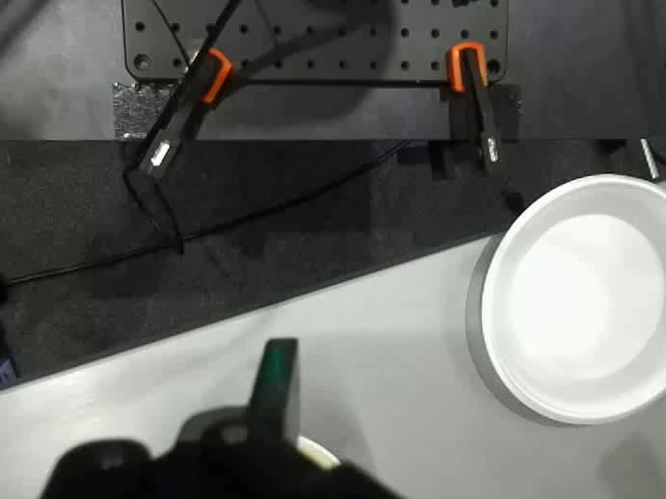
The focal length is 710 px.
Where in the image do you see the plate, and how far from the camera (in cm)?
(589, 300), 64.1 cm

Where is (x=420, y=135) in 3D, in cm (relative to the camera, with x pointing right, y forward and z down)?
(7.3, 59.2, -9.5)

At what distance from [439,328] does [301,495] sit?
1.780 ft

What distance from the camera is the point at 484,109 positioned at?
1.864 feet

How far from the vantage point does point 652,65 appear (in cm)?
61.2

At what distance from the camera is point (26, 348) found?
1.321 meters

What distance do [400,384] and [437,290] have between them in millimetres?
90

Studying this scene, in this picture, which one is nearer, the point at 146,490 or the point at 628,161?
the point at 146,490

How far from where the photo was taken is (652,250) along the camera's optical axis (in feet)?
2.119

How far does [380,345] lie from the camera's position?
615 millimetres

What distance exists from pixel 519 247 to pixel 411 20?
0.211 m

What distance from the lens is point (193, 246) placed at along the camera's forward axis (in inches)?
53.48

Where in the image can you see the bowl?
(315,453)

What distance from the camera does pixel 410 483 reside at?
636 millimetres

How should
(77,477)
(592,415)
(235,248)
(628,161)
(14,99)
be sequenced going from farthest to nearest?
(235,248)
(628,161)
(592,415)
(14,99)
(77,477)

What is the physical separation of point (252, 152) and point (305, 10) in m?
0.814

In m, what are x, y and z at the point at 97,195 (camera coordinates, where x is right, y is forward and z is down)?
(-0.435, 1.325, -0.100)

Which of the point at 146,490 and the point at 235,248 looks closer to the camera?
the point at 146,490

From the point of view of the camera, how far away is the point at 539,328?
0.636 meters
